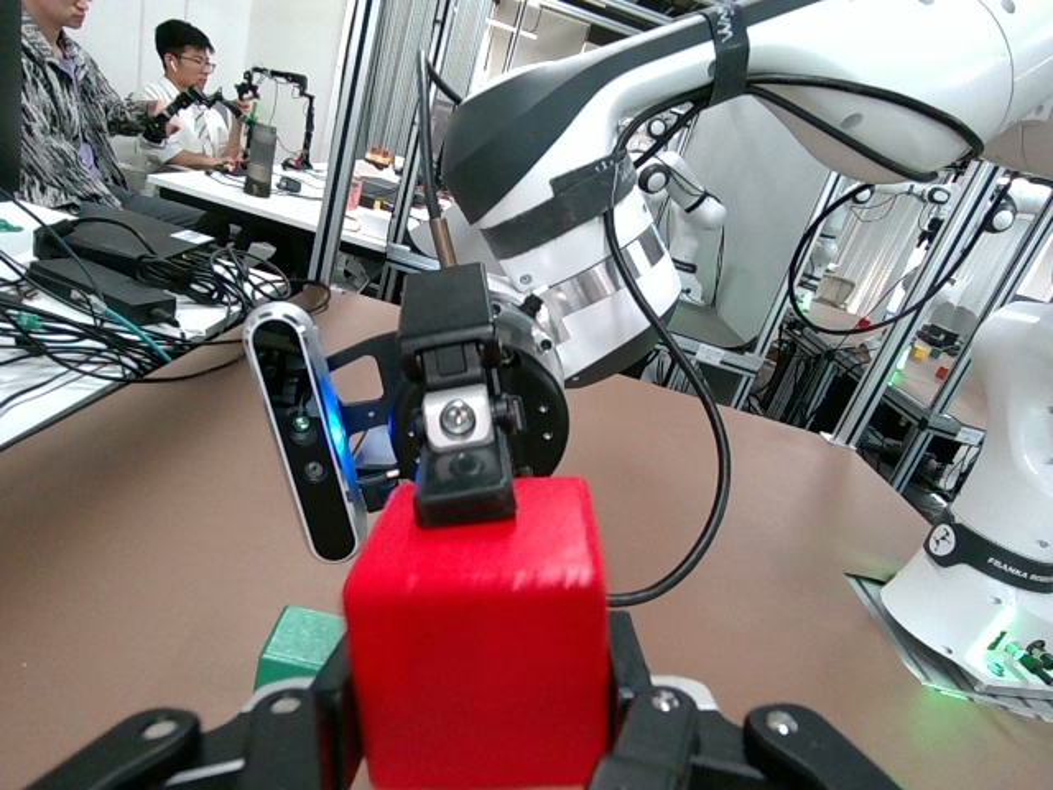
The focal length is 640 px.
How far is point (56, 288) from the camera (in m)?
0.872
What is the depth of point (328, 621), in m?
0.447
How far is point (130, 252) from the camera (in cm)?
102.1
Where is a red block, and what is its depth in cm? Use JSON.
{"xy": [477, 621], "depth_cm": 11.8}
